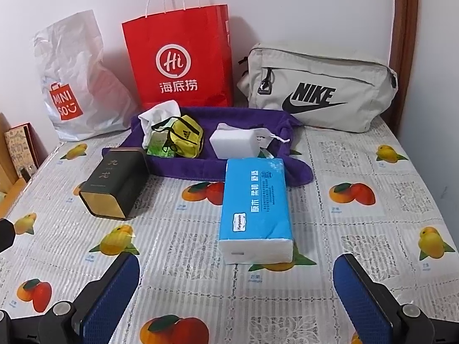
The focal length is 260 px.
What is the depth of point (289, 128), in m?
0.502
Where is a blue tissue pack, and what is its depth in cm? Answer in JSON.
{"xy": [255, 227], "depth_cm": 30.2}
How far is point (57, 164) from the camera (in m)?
0.543
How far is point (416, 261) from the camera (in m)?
0.297
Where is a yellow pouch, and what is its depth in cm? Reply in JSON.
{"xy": [185, 134], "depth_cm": 50.8}
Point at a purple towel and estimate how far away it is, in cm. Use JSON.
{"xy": [206, 166], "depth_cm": 44.1}
